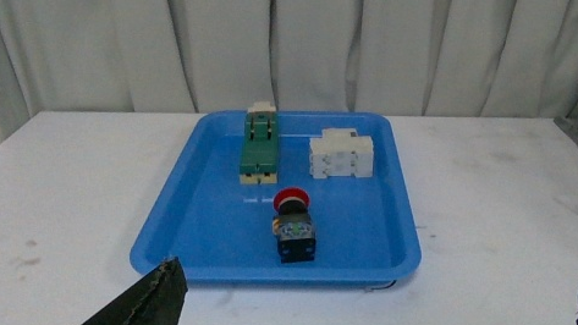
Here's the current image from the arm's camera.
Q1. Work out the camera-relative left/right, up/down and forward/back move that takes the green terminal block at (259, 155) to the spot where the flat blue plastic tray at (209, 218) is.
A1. 4.7 centimetres to the left, then 6.9 centimetres down, then 5.6 centimetres back

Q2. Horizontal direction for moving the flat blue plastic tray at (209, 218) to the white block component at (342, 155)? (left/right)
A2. Right

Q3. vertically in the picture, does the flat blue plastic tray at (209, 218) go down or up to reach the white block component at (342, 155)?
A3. Up

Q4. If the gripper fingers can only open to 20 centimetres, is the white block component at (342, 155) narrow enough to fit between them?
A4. Yes

